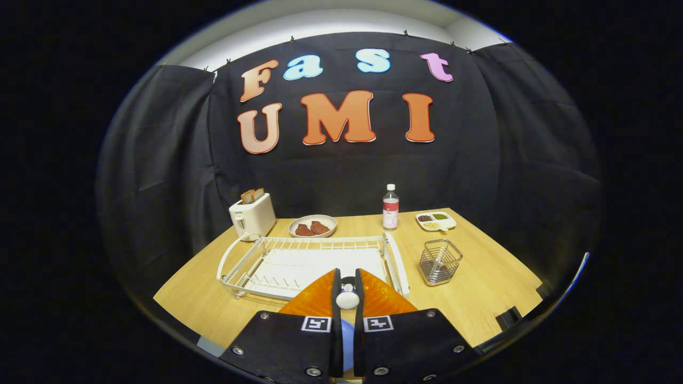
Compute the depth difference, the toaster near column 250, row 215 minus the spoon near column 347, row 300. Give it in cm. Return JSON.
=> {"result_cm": 45.7}
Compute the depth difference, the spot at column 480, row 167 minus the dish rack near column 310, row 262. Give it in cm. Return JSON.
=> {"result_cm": 25.0}
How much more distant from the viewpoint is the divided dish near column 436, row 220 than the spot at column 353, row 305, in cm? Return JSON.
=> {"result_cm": 56.2}
